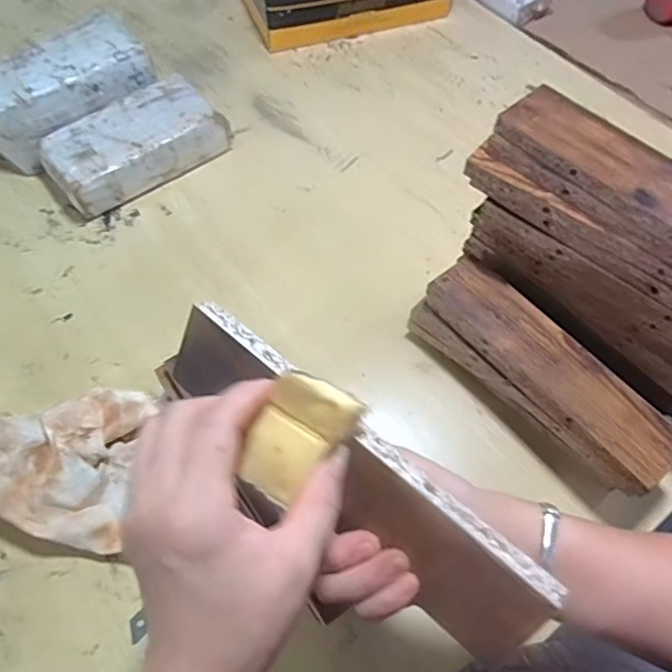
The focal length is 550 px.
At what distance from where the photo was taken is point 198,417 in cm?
24.7

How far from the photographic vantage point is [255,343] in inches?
12.65

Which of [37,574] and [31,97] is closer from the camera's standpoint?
[37,574]

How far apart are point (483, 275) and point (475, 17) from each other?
607 millimetres

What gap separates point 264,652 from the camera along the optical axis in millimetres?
226

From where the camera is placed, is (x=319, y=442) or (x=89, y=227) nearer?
(x=319, y=442)

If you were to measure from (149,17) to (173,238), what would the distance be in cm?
47.0

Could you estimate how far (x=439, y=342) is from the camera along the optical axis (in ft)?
1.85

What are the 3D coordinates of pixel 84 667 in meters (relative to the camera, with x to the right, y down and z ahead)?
(-0.204, 0.269, 0.448)

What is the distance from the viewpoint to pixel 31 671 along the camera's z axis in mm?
440

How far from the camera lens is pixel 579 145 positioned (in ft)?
1.37

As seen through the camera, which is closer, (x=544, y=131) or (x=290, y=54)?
(x=544, y=131)

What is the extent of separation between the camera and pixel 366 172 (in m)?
0.73

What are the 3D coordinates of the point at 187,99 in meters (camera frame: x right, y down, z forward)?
(-0.187, -0.297, 0.695)

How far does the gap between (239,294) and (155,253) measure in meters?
0.13

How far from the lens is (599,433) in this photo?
1.482 ft

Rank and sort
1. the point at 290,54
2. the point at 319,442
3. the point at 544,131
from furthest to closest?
the point at 290,54
the point at 544,131
the point at 319,442

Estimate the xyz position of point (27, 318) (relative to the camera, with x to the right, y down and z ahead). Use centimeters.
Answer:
(-33.4, -1.9, 59.8)

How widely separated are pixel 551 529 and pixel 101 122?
65.3 cm

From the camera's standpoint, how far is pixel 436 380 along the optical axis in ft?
1.87

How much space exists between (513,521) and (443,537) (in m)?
0.06

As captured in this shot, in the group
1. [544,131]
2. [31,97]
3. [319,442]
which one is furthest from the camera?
[31,97]

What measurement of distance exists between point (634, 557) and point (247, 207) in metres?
0.54
